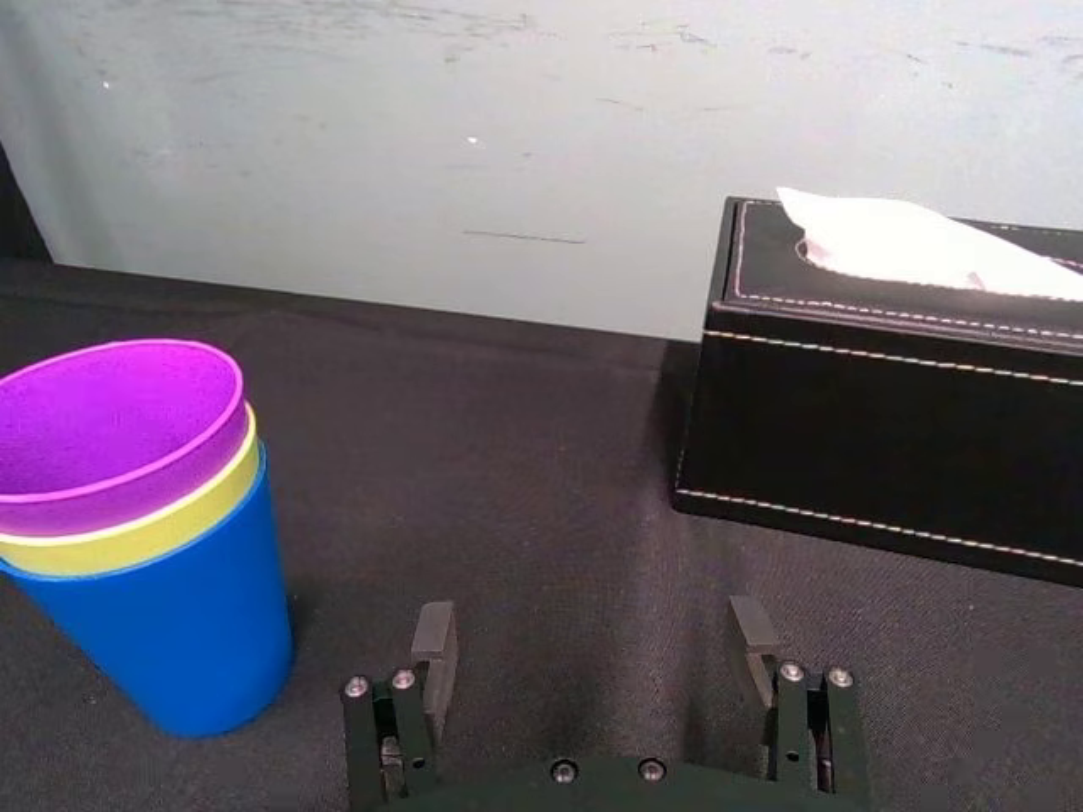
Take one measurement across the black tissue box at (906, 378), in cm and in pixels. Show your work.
Physical size ≈ 10.2 cm
Opposite edges: (874, 547), (924, 287)
Size in the image = √((924 - 874)² + (547 - 287)²) = 265 px
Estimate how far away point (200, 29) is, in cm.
62.8
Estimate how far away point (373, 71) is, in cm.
60.9
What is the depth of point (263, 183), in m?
0.70
